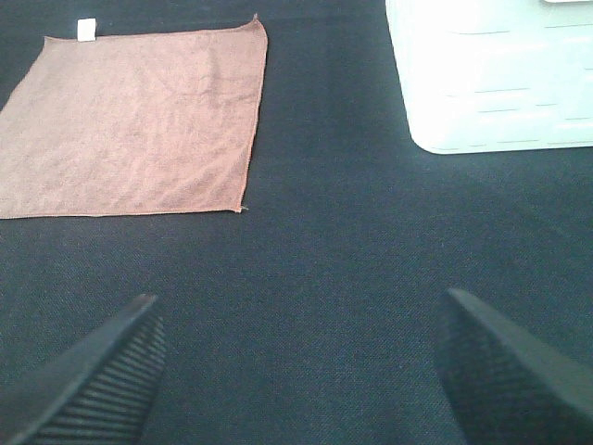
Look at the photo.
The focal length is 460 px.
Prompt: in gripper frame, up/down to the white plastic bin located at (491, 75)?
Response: 1.4 in up

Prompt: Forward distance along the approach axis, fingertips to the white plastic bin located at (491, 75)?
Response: Roughly 11.3 in

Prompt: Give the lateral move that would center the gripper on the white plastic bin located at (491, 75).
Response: 6.4 in right

